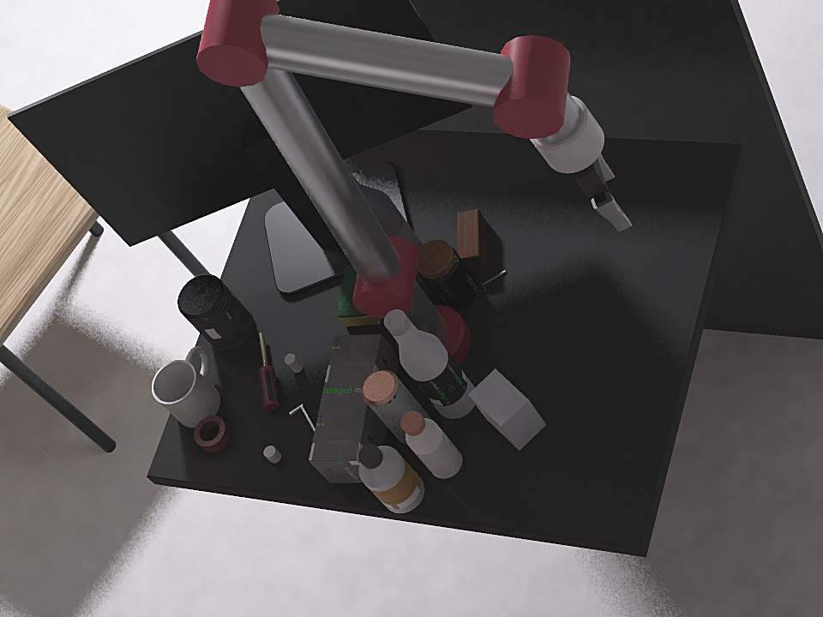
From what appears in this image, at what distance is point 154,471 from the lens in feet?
8.911

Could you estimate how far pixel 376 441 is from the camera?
2571mm

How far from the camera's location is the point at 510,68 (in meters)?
2.021

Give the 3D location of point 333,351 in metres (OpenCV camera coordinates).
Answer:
(-0.108, 0.060, 2.611)

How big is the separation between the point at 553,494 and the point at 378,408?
10.05 inches

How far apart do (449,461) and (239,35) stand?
2.437ft

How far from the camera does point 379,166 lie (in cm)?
282.7

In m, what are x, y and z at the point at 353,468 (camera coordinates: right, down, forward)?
(-0.078, 0.215, 2.535)

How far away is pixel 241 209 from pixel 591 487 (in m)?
1.662

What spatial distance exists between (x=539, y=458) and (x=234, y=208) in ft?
5.251

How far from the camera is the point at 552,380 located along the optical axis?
8.353 feet

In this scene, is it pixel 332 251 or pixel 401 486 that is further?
pixel 332 251

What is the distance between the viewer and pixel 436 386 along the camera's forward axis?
2.495 meters

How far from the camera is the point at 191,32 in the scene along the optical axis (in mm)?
4249

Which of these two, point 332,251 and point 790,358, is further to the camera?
point 790,358

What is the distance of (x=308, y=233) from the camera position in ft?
9.234

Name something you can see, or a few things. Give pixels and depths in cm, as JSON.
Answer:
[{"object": "block", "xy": [472, 239], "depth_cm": 266.6}]
